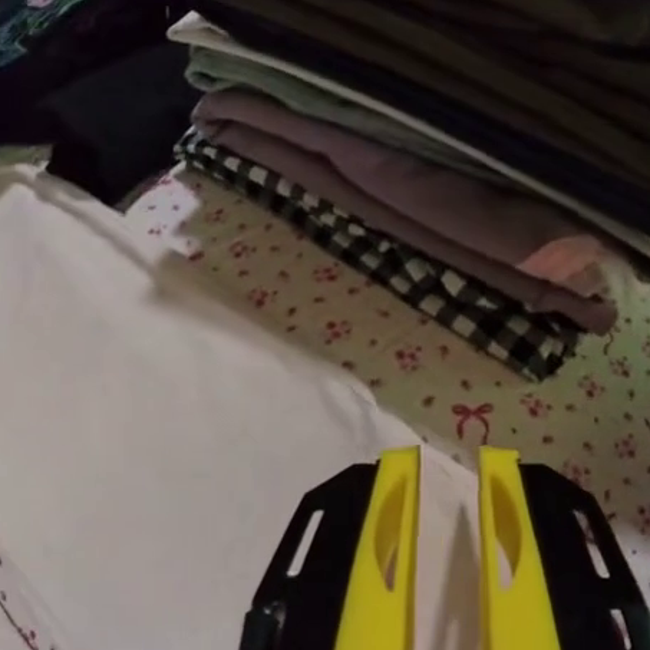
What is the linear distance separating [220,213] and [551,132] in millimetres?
332

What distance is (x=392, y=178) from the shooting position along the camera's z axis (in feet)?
0.98

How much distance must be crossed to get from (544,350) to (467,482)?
12.0 cm

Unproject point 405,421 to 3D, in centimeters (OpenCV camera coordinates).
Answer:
(5.8, 7.0, 28.8)

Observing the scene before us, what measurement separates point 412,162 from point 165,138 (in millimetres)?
316

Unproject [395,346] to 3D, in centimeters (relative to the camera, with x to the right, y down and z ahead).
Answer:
(5.6, 1.6, 32.3)

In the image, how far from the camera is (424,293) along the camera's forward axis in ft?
1.10

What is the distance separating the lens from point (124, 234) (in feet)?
1.44

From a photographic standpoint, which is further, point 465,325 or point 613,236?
point 465,325

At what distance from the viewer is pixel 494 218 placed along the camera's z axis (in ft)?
0.85

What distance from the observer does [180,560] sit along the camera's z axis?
25.2cm

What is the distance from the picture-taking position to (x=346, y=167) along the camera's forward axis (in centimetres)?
31.9

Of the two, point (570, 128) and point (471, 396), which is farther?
point (471, 396)

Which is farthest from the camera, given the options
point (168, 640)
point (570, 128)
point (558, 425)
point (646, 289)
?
point (646, 289)

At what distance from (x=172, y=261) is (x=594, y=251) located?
0.36 m

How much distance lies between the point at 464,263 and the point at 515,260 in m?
0.05

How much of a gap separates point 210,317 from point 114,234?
191mm

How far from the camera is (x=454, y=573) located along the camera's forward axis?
223 millimetres

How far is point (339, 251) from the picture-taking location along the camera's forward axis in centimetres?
37.4

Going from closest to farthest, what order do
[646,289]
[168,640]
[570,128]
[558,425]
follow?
[570,128]
[168,640]
[558,425]
[646,289]

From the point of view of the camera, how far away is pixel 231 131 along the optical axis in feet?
1.29

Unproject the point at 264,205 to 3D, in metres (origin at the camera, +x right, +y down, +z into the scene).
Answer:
(-0.064, -0.121, 0.422)

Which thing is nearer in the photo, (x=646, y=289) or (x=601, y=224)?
(x=601, y=224)
